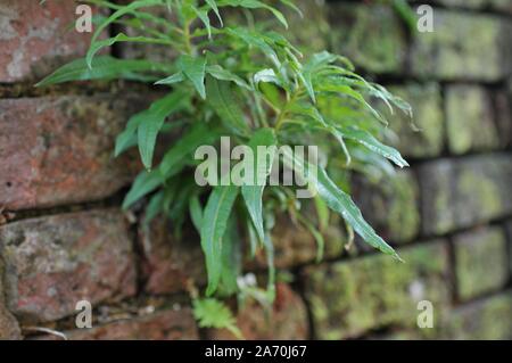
From the viewpoint of this shot, is the plant stem seen at (286,110) under 70 inches away? -> Yes.
Report the depth value at the narrow pointed leaf seen at (338,200). (in inches) -> Measured from the camera, the narrow pointed leaf seen at (338,200) is 37.1 inches away.
How far from the camera would you say the red brick seen at (141,328) is? (in inches) -> From the viewpoint of this photo, the red brick seen at (141,328) is 42.3 inches away.
Please tell me the depth of the small twig seen at (47,331) as seen from the camera. (in inches) -> The photo places the small twig seen at (47,331) at a depth of 39.9 inches.
dist the green leaf seen at (101,71) to the red brick seen at (141,328)? (in inches) -> The actual distance between the green leaf seen at (101,71) and the red brick seen at (141,328) is close to 11.5 inches.
Give me the direct distance from the narrow pointed leaf seen at (338,200) to the plant stem seen at (286,110). (in inches) -> The 3D distance between the narrow pointed leaf seen at (338,200) and the plant stem seen at (286,110) comes to 4.5 inches.
What depth would a depth sensor at the camera report for the green leaf seen at (101,71)? (in inches) -> The green leaf seen at (101,71) lies at roughly 39.1 inches from the camera.
